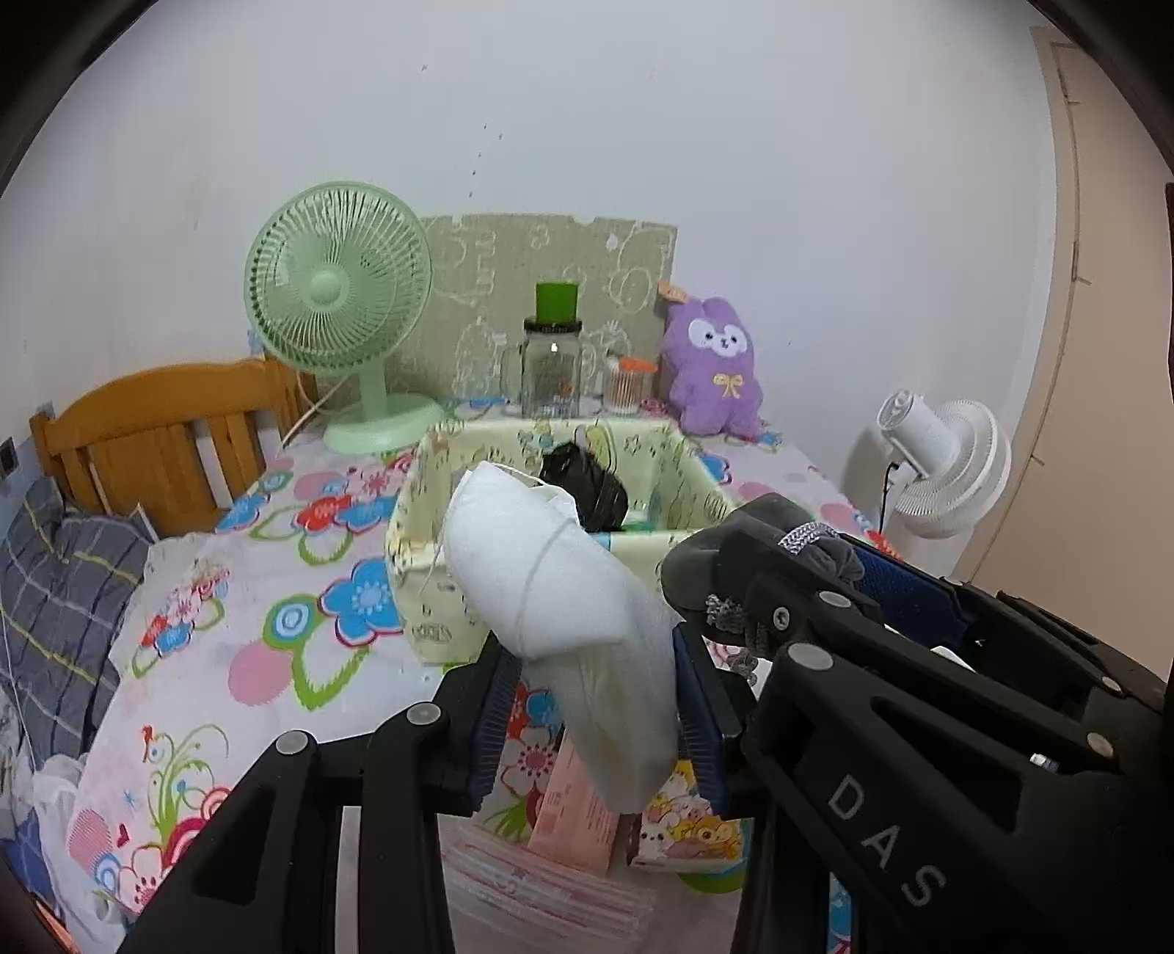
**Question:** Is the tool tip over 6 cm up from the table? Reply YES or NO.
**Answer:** YES

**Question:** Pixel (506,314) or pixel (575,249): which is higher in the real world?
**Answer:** pixel (575,249)

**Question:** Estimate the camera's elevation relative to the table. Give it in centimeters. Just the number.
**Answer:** 23.3

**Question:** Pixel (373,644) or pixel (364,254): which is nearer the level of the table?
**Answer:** pixel (373,644)

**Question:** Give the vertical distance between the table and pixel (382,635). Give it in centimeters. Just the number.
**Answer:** 0.0

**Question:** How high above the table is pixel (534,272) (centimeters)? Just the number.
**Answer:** 19.2

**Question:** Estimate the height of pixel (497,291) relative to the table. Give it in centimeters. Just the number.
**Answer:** 16.4

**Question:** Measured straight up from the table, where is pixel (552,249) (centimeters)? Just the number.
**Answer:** 22.7

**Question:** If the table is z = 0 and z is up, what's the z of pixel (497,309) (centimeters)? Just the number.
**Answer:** 13.6

